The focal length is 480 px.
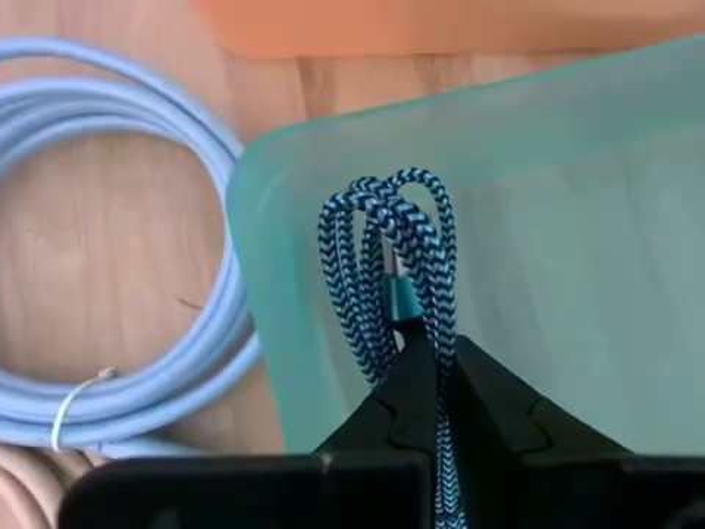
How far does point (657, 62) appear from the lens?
0.182 metres

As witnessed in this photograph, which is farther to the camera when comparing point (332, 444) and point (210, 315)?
point (210, 315)

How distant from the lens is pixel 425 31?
0.183 meters

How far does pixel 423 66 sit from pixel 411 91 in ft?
0.041

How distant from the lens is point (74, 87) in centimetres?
18.0

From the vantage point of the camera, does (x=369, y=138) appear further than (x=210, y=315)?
Yes

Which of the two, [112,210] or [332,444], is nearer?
[332,444]

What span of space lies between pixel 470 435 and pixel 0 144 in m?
0.194

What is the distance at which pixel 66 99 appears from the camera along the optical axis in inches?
7.23

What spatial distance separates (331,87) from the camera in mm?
196

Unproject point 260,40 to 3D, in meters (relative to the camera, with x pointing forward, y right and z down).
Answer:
(0.190, -0.035, -0.088)

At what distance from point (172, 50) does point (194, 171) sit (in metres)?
0.055

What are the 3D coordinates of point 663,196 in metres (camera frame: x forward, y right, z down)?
(0.177, 0.122, -0.027)

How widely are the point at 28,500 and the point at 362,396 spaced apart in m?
0.113

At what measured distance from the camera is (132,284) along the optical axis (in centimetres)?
18.5

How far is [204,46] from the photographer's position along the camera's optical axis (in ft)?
0.667

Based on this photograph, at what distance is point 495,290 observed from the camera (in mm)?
173

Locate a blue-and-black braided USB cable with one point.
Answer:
(391, 257)
